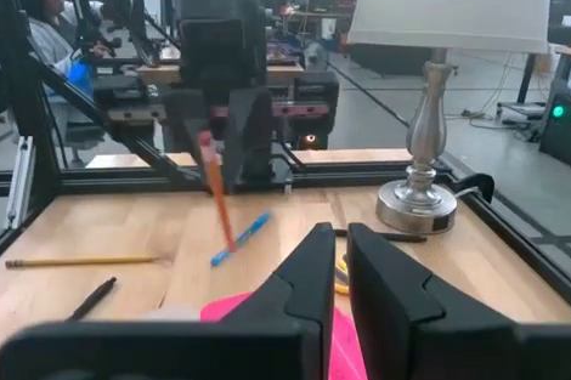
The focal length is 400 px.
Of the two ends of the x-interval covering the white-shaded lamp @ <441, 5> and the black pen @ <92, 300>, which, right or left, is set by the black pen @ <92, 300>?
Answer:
Left.
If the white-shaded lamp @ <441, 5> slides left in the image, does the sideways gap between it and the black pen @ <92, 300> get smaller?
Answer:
Yes.
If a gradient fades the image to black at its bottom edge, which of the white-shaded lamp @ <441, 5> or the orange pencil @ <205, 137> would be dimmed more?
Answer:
The orange pencil.
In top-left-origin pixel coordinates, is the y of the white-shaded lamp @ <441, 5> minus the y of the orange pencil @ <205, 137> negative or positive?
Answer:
Negative.
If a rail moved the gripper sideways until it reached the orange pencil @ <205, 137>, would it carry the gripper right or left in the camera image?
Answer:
Left.
